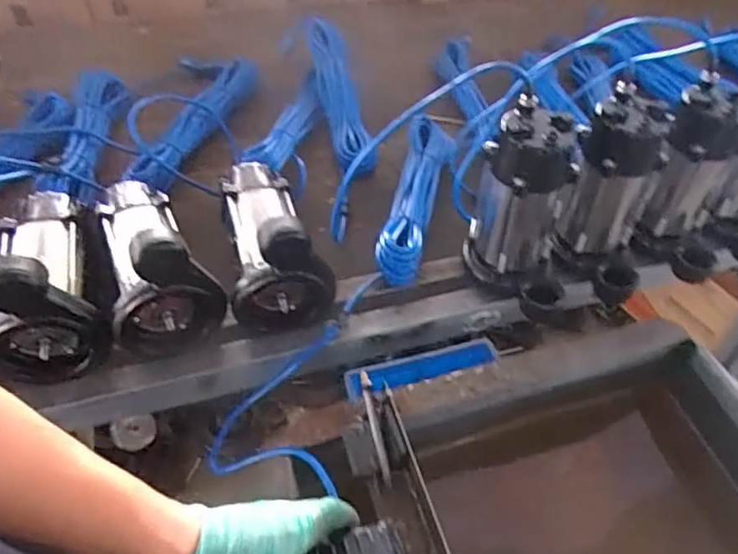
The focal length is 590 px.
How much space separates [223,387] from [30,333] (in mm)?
213

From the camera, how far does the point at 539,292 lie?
29.38 inches

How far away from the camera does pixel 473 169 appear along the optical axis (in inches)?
30.74

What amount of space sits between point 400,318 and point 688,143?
0.417 meters

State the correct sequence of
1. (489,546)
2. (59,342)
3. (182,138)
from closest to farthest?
1. (59,342)
2. (182,138)
3. (489,546)

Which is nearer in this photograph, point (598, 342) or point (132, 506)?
point (132, 506)

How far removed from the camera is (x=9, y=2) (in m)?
1.122

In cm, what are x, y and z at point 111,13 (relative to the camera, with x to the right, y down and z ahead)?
(-50.0, -51.3, 118.8)

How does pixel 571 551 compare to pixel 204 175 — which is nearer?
pixel 204 175

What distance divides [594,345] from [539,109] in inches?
12.19

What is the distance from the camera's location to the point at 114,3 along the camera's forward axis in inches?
46.30

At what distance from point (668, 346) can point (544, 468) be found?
18.48 inches

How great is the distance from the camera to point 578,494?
1.110m

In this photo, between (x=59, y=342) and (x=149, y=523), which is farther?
(x=59, y=342)

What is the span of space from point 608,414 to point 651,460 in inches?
11.84

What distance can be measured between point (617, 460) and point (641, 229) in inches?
19.13

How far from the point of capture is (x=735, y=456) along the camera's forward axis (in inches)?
38.23

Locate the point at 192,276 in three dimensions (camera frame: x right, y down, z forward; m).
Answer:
(-0.189, 0.000, 0.649)

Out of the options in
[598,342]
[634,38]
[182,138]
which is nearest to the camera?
[598,342]

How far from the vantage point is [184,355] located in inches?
28.41

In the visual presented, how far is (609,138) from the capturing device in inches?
27.03

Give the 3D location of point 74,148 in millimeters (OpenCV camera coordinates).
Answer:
(-425, -186, 886)

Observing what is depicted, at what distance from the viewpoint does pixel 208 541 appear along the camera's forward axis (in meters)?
0.427
